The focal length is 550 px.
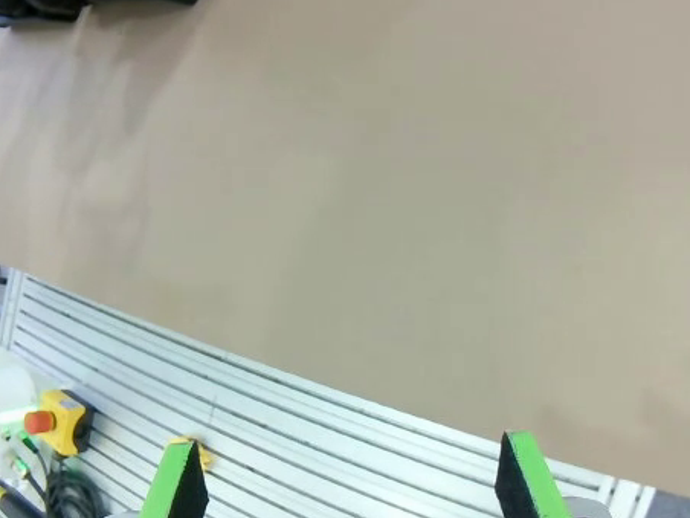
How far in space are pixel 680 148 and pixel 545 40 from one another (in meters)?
0.151

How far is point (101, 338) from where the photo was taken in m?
0.789

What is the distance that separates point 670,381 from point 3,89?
0.981 meters

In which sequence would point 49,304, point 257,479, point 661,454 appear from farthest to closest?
point 49,304 → point 257,479 → point 661,454

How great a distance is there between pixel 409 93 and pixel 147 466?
61.3cm

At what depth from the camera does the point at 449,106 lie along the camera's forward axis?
1.557 ft

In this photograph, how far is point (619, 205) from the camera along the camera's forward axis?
1.342 feet

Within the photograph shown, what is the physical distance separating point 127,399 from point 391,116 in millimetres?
555

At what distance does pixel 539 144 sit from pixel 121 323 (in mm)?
627

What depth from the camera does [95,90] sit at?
0.664 metres

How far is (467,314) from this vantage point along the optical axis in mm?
447

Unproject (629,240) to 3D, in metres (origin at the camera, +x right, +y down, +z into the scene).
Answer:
(0.226, -0.017, 0.403)

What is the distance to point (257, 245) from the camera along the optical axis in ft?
1.750

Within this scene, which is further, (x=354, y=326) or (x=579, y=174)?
(x=354, y=326)

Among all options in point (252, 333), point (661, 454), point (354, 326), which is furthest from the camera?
point (252, 333)

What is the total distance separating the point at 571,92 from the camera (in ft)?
1.422

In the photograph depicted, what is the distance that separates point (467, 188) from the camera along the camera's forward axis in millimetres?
460

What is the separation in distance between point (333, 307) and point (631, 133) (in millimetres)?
299

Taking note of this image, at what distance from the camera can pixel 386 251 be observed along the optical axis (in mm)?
481

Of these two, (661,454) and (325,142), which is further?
(325,142)

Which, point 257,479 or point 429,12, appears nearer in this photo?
point 429,12

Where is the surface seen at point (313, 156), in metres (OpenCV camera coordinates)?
(-0.030, -0.097, 0.521)

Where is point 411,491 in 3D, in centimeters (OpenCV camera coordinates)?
(7.4, 25.6, 57.6)
